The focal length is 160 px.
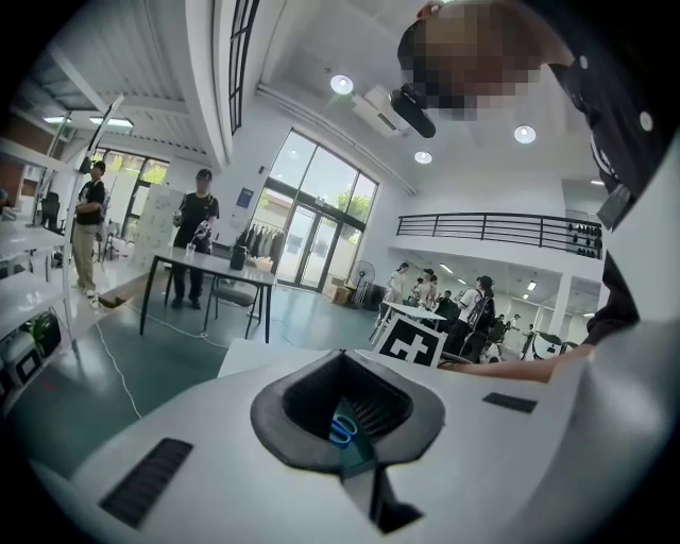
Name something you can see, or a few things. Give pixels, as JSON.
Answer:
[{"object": "blue handles", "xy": [343, 431]}]

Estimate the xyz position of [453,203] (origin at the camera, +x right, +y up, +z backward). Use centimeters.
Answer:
(349.0, 211.2, -421.4)

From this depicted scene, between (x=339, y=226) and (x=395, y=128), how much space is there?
3125 mm

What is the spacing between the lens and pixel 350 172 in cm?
476.4

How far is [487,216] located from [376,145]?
13.037 feet

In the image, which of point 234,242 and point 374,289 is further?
point 374,289

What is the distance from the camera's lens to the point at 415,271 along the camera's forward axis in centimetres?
668.9

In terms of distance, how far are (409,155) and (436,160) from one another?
98.3cm

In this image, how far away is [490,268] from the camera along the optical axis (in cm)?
359.0

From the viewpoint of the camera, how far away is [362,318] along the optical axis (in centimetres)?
379.7

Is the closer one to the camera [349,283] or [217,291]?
[217,291]

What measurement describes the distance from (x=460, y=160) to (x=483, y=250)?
3323 mm

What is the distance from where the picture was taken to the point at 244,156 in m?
2.96

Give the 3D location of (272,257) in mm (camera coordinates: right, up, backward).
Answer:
(-1668, 316, -3680)

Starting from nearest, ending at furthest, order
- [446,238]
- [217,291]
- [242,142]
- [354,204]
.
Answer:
[217,291]
[242,142]
[446,238]
[354,204]

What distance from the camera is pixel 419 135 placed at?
12.448 feet

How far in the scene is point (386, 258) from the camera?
5859 millimetres

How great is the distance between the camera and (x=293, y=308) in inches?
116.00
